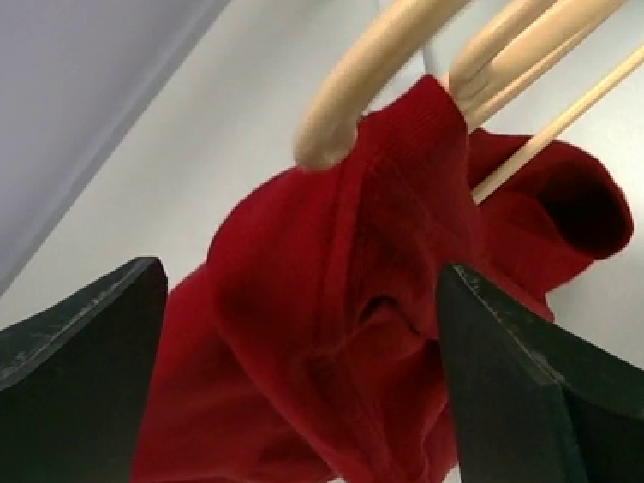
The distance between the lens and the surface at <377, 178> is 15 cm.
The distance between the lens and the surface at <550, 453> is 8 cm.
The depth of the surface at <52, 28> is 63 cm.
